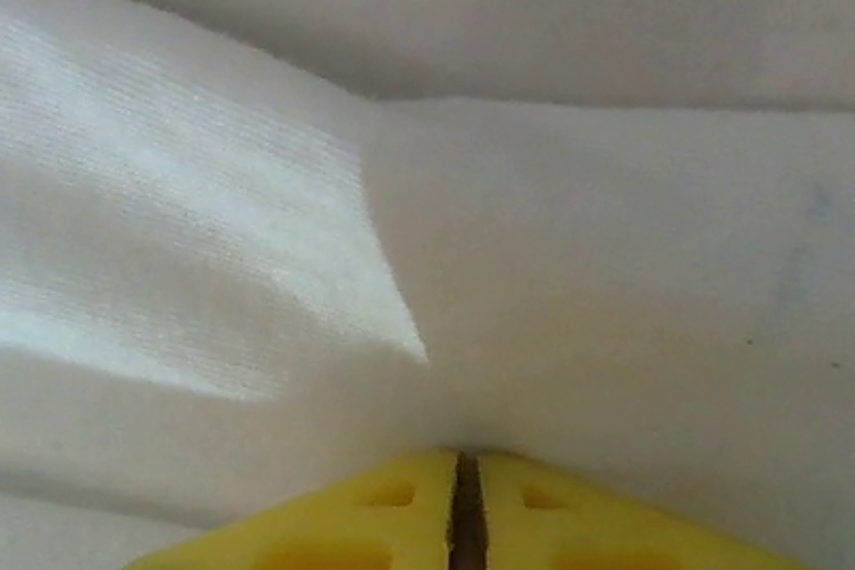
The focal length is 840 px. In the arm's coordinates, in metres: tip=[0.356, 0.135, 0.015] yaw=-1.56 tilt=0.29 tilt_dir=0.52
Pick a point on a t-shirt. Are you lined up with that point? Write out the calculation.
T-shirt: at (632, 260)
Where the gripper would land: (471, 492)
Gap right in the image ≈ 0.016 m
Gap up in the image ≈ 0.029 m
Image right, in the arm's axes = (cos(yaw), sin(yaw)) = (cos(-1.56), sin(-1.56)) = (0.011, -1.000)
Image up, in the arm's axes = (-sin(yaw), cos(yaw)) = (1.000, 0.011)
Move = gap right * image right + gap up * image up = 0.016 * (0.011, -1.000) + 0.029 * (1.000, 0.011) = (0.029, -0.016) m
Target = tip + move = (0.356, 0.135) + (0.029, -0.016) = (0.385, 0.119) m
Length of the move = sqrt(0.029^2 + (-0.016)^2) = 0.033 m
Lined up (within 0.02 m)? 0.033 >= 0.02, so no
